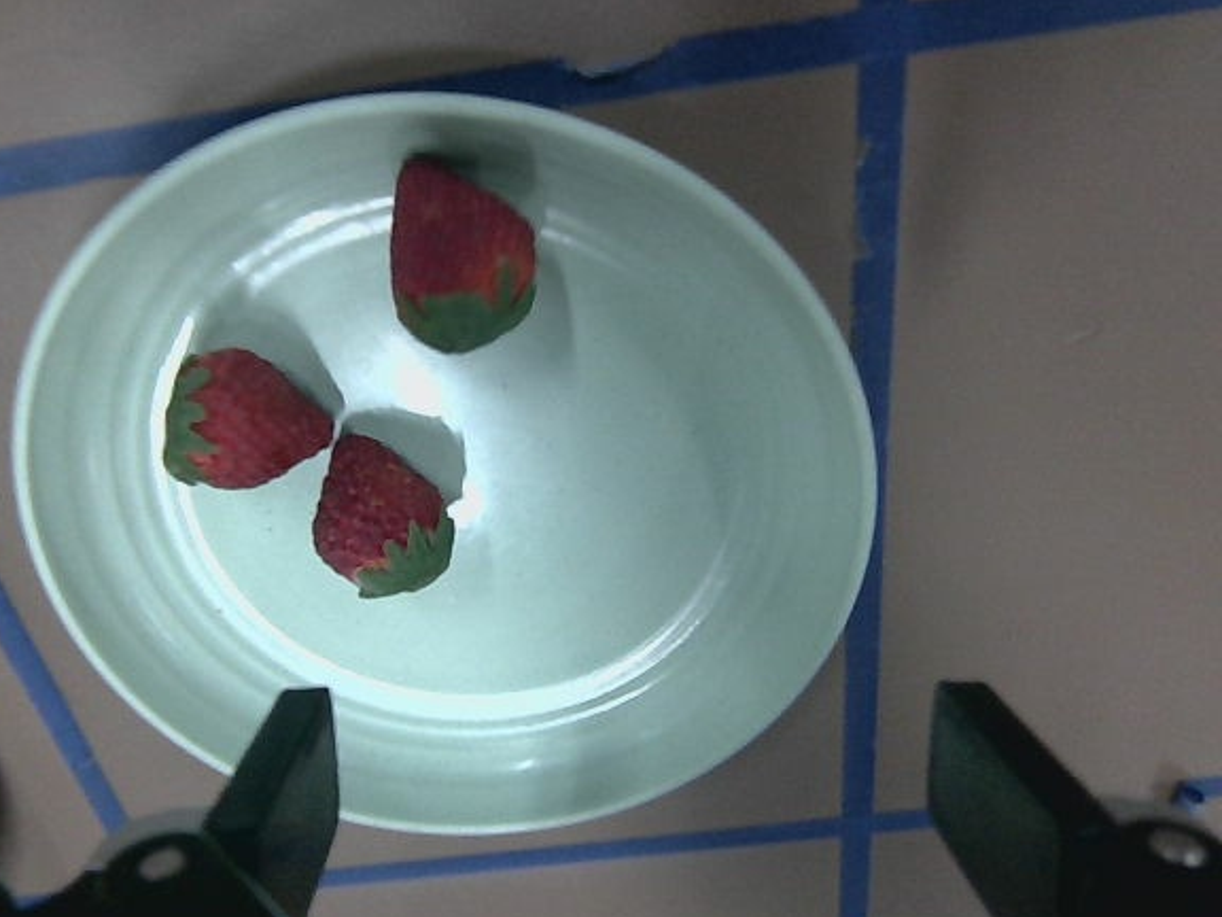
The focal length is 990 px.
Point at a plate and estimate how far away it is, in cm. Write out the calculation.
Position in the image: (654, 455)
Edges: (44, 308), (844, 615)
Size in pixels = √((844 - 44)² + (615 - 308)²) = 857 px
Physical size ≈ 19.1 cm
Depth = focal length × physical size / size in pixels = 990 × 19.1 / 857 = 22.1 cm
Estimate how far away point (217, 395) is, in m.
0.209
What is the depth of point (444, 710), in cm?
28.1
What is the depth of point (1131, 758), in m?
0.300
